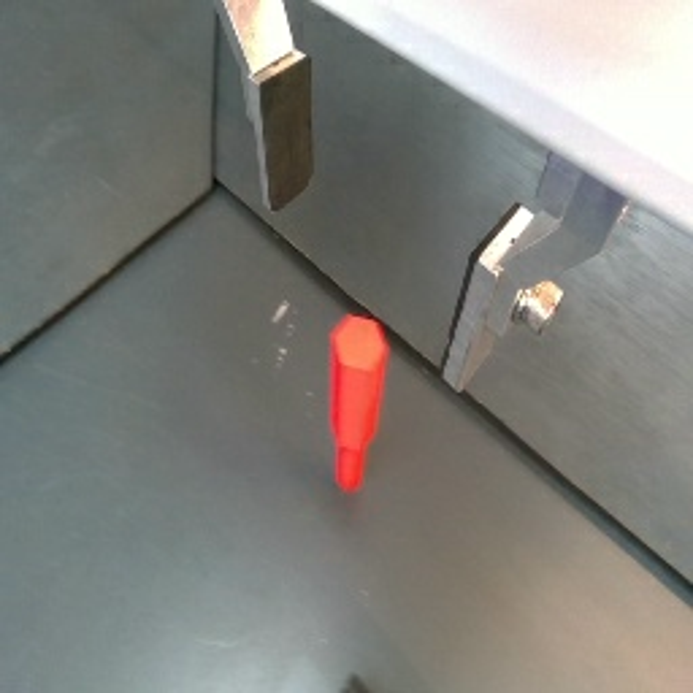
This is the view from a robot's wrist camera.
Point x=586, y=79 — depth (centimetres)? Approximately 6.4cm.
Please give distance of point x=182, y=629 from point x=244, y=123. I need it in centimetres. Approximately 28.8cm.
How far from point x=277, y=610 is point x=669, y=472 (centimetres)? Approximately 21.9cm.
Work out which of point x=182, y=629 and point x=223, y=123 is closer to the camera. Point x=182, y=629.
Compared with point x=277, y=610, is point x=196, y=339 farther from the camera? Yes.
